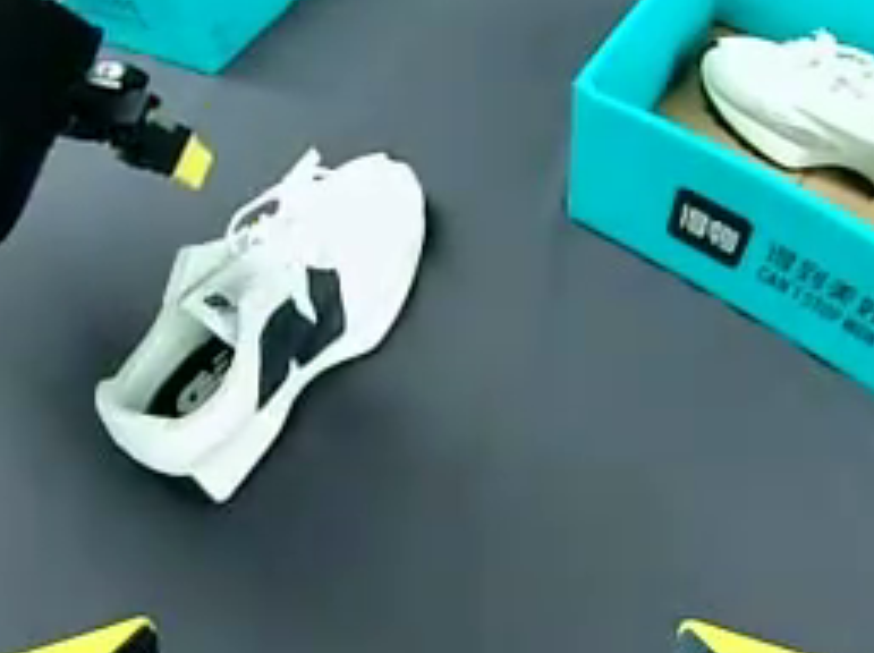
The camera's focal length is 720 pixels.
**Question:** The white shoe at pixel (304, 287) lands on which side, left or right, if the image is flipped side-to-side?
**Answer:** right

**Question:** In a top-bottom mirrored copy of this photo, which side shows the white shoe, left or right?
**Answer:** left

